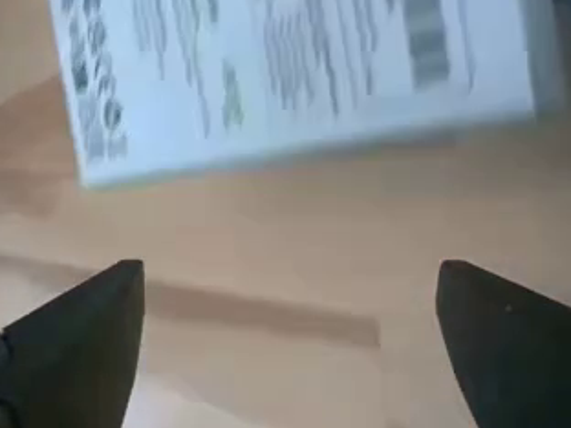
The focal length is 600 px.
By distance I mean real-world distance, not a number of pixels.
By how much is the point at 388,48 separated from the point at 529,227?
0.183 ft

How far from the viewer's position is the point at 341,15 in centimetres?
10.3

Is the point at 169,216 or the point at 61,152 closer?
the point at 169,216

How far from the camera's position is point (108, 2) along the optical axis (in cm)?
14.0

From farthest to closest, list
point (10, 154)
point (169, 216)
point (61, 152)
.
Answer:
point (10, 154), point (61, 152), point (169, 216)

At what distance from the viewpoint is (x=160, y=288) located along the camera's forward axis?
23.1 centimetres

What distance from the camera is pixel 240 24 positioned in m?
0.116

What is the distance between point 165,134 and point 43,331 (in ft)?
0.233

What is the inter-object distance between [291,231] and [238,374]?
0.060 metres

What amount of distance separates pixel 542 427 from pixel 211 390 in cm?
15.5

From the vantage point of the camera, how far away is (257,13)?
0.372 ft

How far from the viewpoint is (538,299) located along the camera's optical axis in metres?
0.093

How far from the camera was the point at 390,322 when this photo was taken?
0.160 metres

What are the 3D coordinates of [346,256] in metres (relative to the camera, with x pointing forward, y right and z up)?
(0.166, 0.016, -0.011)

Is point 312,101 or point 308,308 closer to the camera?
point 312,101

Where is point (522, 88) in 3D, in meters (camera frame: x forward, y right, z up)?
(0.089, 0.034, 0.018)

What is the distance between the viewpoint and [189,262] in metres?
0.215

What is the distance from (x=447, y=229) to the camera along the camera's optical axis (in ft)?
0.473

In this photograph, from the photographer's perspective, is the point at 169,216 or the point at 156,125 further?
the point at 169,216

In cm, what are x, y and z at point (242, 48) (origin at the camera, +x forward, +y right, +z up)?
(11.7, -0.9, 3.3)

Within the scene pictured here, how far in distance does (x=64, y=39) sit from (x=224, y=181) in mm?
67

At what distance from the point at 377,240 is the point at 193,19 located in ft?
0.240

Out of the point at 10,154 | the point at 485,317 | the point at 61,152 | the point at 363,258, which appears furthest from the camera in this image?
the point at 10,154
